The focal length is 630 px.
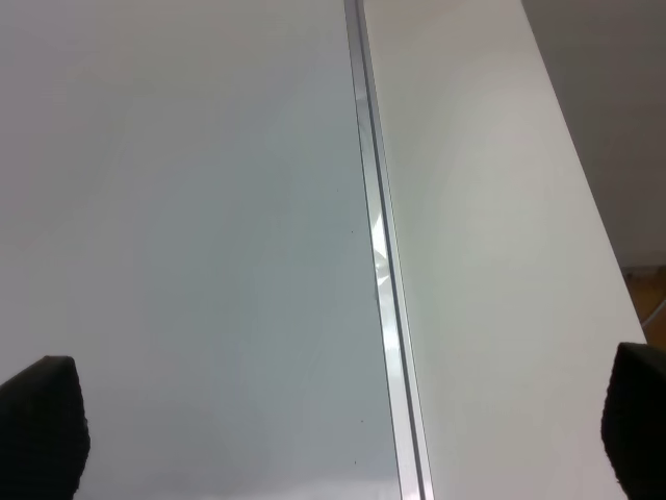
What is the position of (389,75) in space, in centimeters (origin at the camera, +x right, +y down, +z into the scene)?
(4.7, -15.2, 55.1)

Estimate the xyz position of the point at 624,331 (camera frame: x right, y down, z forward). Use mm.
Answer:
(189, 53, 417)

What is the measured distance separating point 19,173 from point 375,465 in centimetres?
32.5

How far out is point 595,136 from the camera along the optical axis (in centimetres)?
94.5

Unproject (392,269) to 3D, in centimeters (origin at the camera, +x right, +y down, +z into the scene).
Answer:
(3.9, 1.3, 43.4)

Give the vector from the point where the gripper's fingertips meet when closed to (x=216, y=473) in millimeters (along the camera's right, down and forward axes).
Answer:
(-66, 90, 224)

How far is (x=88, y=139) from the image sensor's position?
0.489 metres

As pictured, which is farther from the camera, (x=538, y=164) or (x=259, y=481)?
(x=538, y=164)

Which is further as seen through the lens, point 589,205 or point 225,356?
point 589,205

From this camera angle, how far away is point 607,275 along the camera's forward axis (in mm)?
443

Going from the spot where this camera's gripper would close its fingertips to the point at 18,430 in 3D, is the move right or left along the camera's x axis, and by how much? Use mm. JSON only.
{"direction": "left", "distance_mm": 50}

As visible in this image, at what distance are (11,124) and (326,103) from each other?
245mm

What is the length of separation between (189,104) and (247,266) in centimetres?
16.9

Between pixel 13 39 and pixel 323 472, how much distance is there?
18.10 inches

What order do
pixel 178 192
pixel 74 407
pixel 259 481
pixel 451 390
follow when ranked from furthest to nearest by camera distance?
1. pixel 178 192
2. pixel 451 390
3. pixel 259 481
4. pixel 74 407

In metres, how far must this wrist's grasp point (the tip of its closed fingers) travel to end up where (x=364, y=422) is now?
0.257

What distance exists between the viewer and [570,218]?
472mm

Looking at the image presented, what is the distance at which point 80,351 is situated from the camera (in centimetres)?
38.2

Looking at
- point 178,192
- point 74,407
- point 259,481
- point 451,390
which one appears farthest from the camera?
point 178,192

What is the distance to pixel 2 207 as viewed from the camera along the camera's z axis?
1.454ft

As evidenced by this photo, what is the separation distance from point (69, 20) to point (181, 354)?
362 mm

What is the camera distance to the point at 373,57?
0.565 meters

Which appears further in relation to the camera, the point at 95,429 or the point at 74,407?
the point at 95,429

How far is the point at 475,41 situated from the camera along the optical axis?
58.9 centimetres

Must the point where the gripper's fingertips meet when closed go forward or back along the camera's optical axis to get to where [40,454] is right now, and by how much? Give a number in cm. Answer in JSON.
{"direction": "back", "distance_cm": 1.9}

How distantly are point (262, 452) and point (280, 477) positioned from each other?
0.67 inches

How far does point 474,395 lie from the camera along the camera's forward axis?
0.382 m
